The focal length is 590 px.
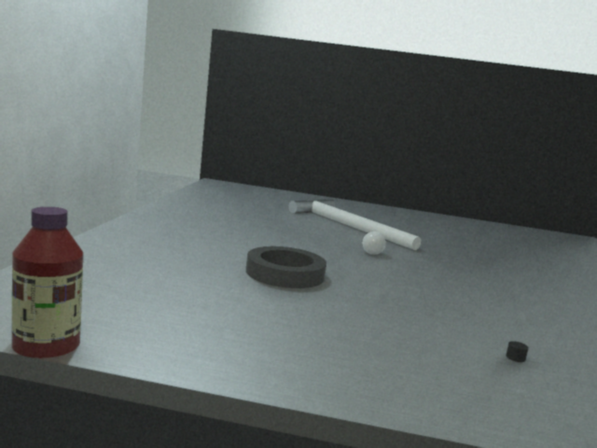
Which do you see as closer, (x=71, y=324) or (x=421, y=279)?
(x=71, y=324)

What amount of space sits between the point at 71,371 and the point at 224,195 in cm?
103.2

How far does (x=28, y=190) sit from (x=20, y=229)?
0.07 meters

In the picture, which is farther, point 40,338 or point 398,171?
point 398,171

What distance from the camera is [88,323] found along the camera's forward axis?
1.984ft

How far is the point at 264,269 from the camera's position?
78.3 cm

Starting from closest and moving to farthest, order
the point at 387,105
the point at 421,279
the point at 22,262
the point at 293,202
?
1. the point at 22,262
2. the point at 421,279
3. the point at 293,202
4. the point at 387,105

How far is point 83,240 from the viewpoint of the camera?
2.859 ft

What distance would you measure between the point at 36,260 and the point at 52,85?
694 millimetres

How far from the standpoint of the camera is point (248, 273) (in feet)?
2.66

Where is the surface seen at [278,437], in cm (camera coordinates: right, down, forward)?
(-0.9, 9.6, 26.3)

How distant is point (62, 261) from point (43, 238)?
26mm

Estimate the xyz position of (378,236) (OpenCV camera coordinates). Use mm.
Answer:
(133, 21, 974)

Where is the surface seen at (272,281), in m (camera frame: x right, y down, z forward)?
(-0.034, 0.076, 0.781)

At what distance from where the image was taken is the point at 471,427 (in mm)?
502

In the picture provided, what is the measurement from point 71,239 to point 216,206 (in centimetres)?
66.8

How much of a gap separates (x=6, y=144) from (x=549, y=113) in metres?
1.12

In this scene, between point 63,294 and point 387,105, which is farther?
point 387,105

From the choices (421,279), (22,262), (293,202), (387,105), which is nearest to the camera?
(22,262)

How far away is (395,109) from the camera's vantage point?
1379mm

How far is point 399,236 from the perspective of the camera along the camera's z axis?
1063mm

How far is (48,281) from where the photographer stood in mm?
510

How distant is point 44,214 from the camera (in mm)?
509
